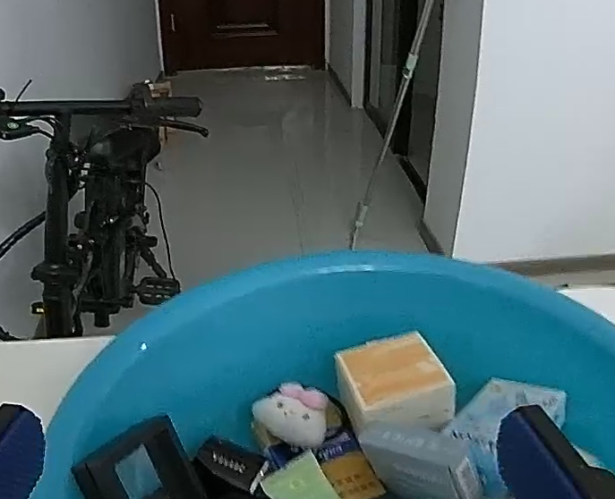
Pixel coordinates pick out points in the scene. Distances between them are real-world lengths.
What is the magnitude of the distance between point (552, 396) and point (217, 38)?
12.841 ft

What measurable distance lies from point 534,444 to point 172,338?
249mm

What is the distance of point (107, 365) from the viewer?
28.1 cm

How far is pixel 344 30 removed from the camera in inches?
130.14

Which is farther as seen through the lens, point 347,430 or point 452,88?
point 452,88

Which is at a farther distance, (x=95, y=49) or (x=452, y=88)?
(x=95, y=49)

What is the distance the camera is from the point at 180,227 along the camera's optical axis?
6.802 feet

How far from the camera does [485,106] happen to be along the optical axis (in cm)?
146.0

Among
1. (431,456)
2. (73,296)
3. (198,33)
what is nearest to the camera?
(431,456)

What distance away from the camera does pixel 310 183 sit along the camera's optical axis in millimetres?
2395

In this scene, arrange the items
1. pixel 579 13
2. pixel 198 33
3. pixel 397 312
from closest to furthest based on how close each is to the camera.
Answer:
1. pixel 397 312
2. pixel 579 13
3. pixel 198 33

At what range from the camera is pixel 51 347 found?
427 millimetres

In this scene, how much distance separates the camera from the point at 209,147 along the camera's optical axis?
2746 mm

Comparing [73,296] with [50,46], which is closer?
[73,296]

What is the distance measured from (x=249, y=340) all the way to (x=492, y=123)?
1.343 m

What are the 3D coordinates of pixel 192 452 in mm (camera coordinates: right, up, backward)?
(-69, -124, -312)

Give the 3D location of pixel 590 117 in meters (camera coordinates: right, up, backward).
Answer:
(0.871, 0.400, -1.494)

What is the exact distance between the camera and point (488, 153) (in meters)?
1.538

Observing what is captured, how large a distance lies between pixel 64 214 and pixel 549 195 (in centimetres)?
143.0

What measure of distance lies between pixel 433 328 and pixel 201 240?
1705 mm

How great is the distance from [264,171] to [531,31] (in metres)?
1.431

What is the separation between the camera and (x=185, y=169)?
8.312ft

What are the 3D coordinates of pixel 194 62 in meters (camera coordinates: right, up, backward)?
(-0.823, 1.393, -3.853)
